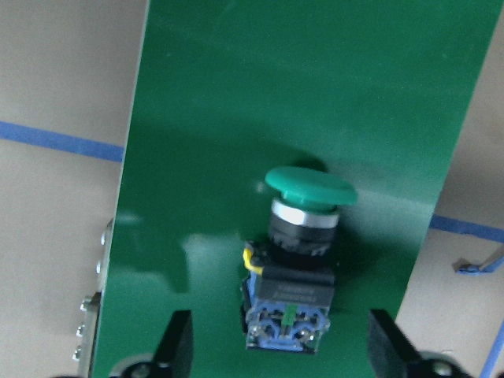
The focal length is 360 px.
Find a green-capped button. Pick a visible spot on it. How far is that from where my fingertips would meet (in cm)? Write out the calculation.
Where the fingertips would meet: at (282, 321), depth ≈ 16.0 cm
Green-capped button: at (309, 189), depth ≈ 15.2 cm
Forward = object depth − fingertip depth = 15.2 − 16.0 = -0.8 cm
Right of the fingertips ≈ 1.1 cm
Down from the fingertips ≈ -5.8 cm
Straight-line distance = √(forward² + right² + down²) = √((-0.8)² + 1.1² + (-5.8)²) = 6.0 cm
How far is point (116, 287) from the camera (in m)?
0.171
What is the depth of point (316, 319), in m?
0.161
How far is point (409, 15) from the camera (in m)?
0.158
